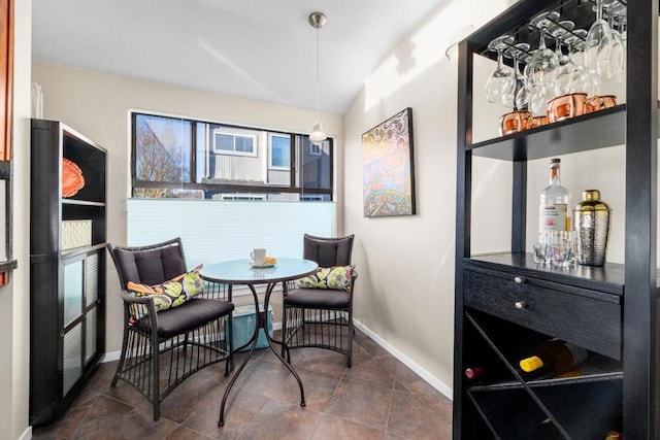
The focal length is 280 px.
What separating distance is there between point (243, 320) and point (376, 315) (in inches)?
51.2

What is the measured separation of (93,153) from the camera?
2377 millimetres

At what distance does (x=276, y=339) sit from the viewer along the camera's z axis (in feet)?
9.48

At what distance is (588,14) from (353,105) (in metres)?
2.35

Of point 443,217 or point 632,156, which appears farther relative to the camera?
point 443,217

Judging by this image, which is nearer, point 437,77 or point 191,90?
point 437,77

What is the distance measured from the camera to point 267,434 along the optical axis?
1.63m

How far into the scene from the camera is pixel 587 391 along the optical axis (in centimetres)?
104

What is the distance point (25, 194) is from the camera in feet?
5.20

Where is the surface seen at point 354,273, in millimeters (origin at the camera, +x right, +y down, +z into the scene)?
(214, 473, 2490)

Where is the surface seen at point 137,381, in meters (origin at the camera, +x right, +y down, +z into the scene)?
(-1.45, 1.22, 2.13)

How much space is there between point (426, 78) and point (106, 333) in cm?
340

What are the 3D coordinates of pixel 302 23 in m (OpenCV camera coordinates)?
(-0.21, -1.54, 2.21)

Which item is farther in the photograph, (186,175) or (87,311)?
(186,175)

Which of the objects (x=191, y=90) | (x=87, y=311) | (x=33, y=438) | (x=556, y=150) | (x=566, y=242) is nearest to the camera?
(x=566, y=242)

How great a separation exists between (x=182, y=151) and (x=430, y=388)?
9.97 ft

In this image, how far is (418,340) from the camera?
2.28 meters

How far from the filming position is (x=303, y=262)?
7.72 ft

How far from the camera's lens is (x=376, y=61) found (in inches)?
106

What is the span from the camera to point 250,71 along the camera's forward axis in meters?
2.66

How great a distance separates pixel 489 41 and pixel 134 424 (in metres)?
2.75

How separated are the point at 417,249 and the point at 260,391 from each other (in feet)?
5.20

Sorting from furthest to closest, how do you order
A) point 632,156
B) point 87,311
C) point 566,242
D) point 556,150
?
point 87,311, point 556,150, point 566,242, point 632,156
